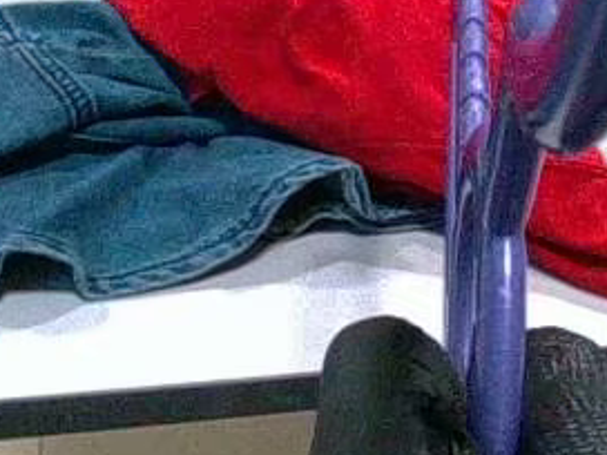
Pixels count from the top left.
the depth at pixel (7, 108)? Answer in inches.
14.8
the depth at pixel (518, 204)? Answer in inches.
3.1
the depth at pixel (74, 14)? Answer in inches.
16.8
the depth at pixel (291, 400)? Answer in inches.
11.4
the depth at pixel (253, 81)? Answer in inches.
15.0
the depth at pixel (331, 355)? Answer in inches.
3.3
